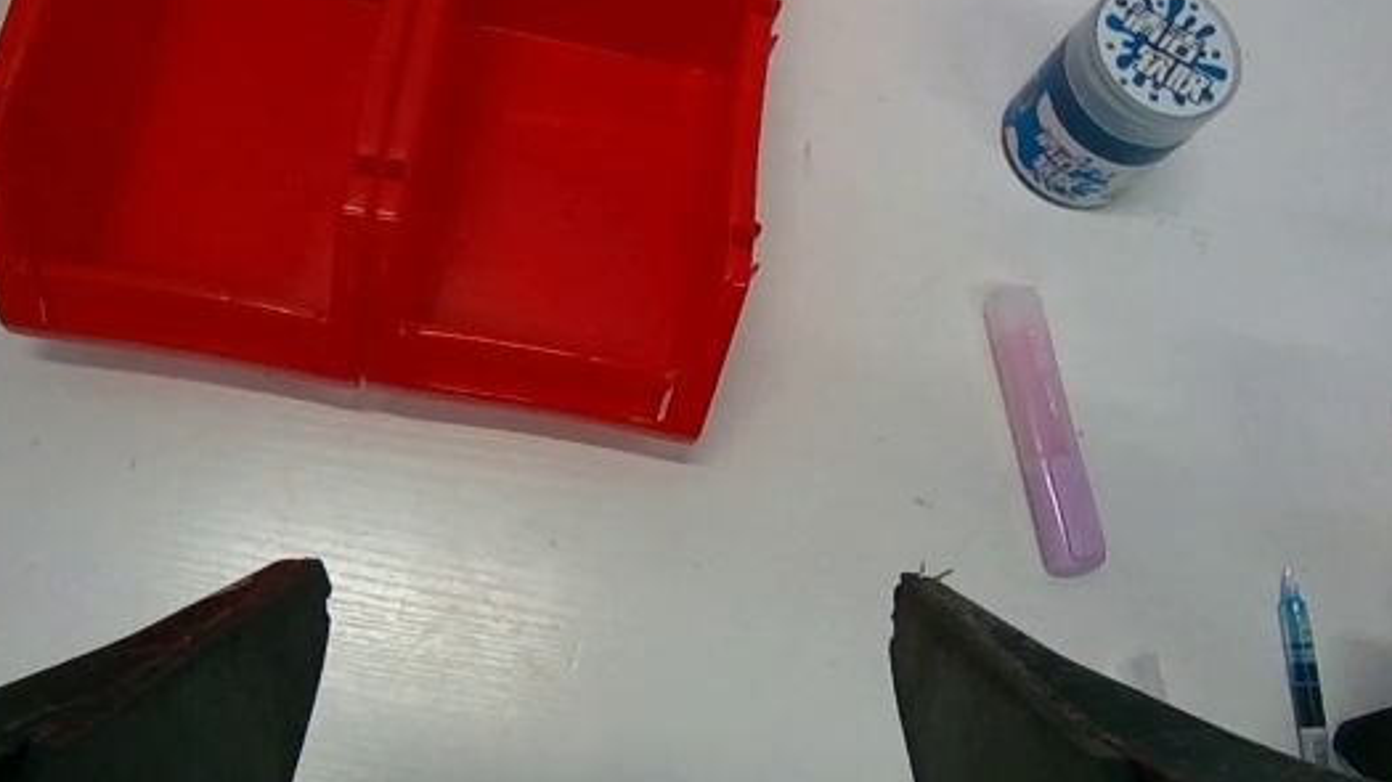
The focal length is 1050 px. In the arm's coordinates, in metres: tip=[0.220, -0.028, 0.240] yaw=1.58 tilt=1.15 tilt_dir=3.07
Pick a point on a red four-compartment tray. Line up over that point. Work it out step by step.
Red four-compartment tray: at (210, 176)
Going straight down, the gripper lands at: (518, 687)
Offset right in the picture ≈ -0.122 m
Offset up in the picture ≈ 0.186 m
Picture right, in the arm's axes = (cos(yaw), sin(yaw)) = (cos(1.58), sin(1.58)) = (-0.009, 1.000)
Picture up, in the arm's axes = (-sin(yaw), cos(yaw)) = (-1.000, -0.009)
Move = offset right × picture right + offset up × picture up = -0.122 × (-0.009, 1.000) + 0.186 × (-1.000, -0.009) = (-0.185, -0.124) m
Target = tip + move = (0.220, -0.028) + (-0.185, -0.124) = (0.035, -0.152) m
Length of the move = √((-0.185)² + (-0.124)²) = 0.223 m
Already lined up (within 0.02 m)? 0.223 ≥ 0.02, so no
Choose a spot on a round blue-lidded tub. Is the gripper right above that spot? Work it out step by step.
Round blue-lidded tub: at (1136, 80)
Going straight down, the gripper lands at: (518, 687)
Offset right in the picture ≈ 0.217 m
Offset up in the picture ≈ 0.220 m
Picture right, in the arm's axes = (cos(yaw), sin(yaw)) = (cos(1.58), sin(1.58)) = (-0.009, 1.000)
Picture up, in the arm's axes = (-sin(yaw), cos(yaw)) = (-1.000, -0.009)
Move = offset right × picture right + offset up × picture up = 0.217 × (-0.009, 1.000) + 0.220 × (-1.000, -0.009) = (-0.222, 0.215) m
Target = tip + move = (0.220, -0.028) + (-0.222, 0.215) = (-0.002, 0.187) m
Length of the move = √((-0.222)² + 0.215²) = 0.309 m
Lined up (within 0.02 m)? 0.309 ≥ 0.02, so no
